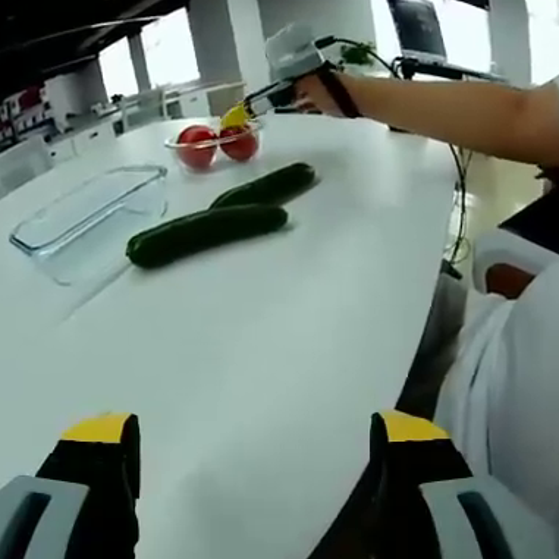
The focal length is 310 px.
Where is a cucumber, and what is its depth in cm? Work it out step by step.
Position in the image: (209, 229)
Edge pixels: (126, 255), (279, 208)
Size in pixels = √((279 − 126)² + (255 − 208)²) = 160 px
Real size ≈ 15.3 cm
Distance = focal length × real size ÷ size in pixels = 310 × 15.3 ÷ 160 = 29.6 cm
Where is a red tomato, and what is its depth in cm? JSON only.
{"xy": [200, 157], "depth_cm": 46.9}
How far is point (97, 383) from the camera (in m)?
0.183
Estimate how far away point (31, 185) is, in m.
0.802
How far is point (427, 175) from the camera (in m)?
0.373
